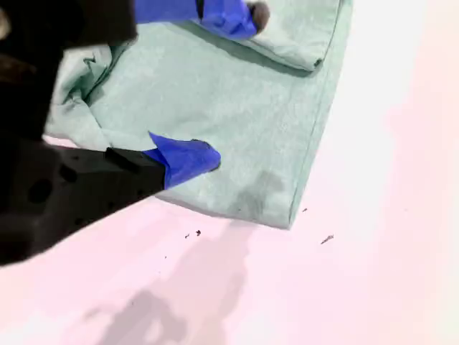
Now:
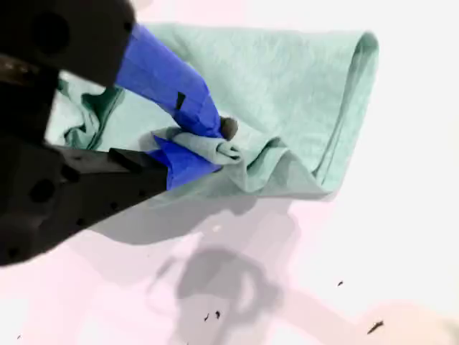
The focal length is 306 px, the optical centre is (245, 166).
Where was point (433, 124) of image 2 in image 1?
[379, 109]
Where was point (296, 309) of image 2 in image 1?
[258, 235]
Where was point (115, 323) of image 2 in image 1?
[64, 259]
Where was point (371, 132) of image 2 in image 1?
[339, 110]
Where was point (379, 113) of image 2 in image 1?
[346, 97]
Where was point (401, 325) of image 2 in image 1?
[339, 242]
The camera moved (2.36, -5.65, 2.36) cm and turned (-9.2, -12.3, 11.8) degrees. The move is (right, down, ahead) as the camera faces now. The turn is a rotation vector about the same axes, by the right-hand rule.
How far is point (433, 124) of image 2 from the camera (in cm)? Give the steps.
Match in image 1: (379, 109)
Lens distortion: too large to triangulate
Estimated depth: about 11.1 cm
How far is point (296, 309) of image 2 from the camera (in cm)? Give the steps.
Match in image 1: (258, 235)
Lens distortion: too large to triangulate
Estimated depth: about 12.9 cm
